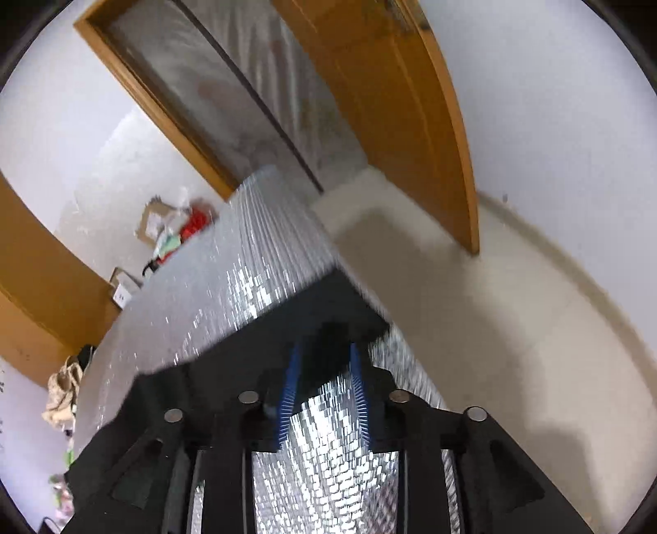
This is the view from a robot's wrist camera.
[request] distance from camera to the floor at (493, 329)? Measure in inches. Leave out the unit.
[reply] 28.0
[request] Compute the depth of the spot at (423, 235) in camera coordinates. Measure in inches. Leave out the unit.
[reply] 42.0
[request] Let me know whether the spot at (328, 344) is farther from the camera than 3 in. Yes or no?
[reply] yes
